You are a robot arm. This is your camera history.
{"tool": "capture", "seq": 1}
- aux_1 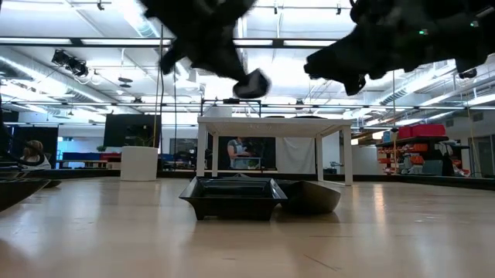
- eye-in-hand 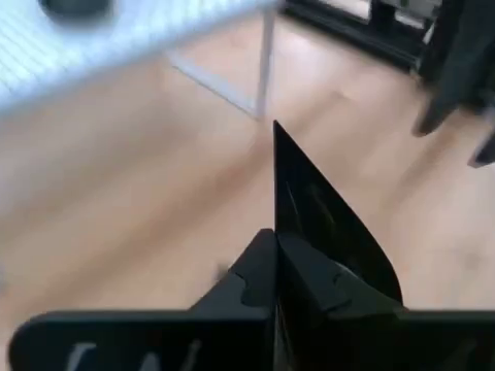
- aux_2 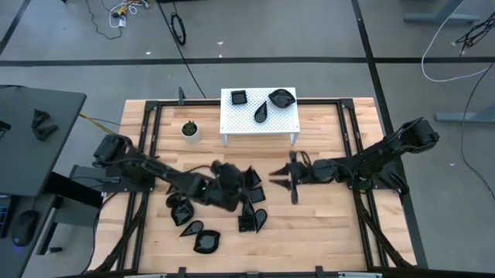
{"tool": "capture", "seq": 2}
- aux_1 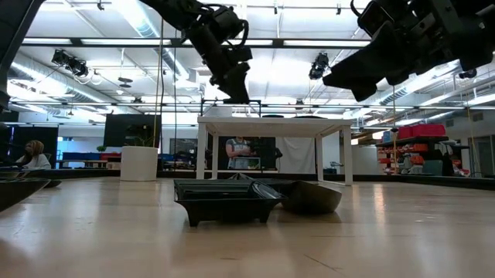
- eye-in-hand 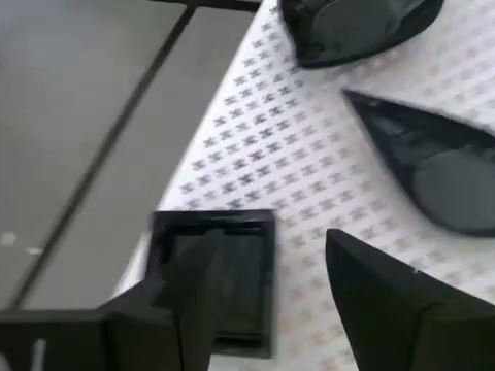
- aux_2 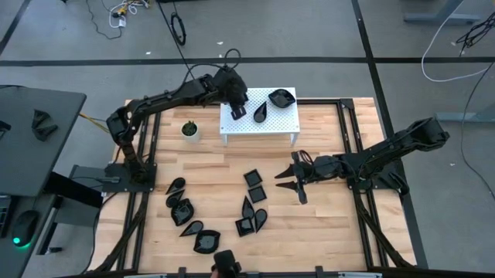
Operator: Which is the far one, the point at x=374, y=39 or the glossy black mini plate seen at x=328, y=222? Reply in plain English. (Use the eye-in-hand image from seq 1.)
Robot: The point at x=374, y=39 lies farther out.
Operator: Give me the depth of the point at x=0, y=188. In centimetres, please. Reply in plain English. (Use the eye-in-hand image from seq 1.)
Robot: I'd say 30.8 cm.
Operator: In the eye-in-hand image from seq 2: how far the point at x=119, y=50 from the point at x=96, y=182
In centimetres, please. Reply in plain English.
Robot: Approximately 74.9 cm.
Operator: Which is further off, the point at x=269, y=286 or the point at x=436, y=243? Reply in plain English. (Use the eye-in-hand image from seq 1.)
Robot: The point at x=436, y=243 is the farther one.
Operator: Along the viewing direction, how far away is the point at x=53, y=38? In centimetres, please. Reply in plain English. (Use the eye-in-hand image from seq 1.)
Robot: Its depth is about 22.4 cm.
